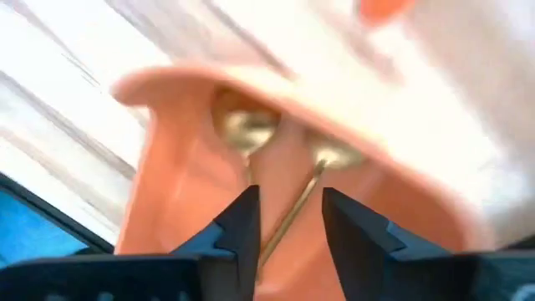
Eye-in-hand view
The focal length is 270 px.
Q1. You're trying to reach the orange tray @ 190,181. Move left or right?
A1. left

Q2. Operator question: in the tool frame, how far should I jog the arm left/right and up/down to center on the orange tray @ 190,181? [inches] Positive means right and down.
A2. (-2.8, 1.4)

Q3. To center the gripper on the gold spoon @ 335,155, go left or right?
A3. right

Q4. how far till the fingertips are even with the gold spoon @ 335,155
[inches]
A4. 2.6

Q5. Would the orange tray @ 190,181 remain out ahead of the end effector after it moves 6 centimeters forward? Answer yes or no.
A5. yes

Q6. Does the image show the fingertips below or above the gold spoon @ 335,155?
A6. below

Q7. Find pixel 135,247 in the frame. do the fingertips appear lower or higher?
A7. higher

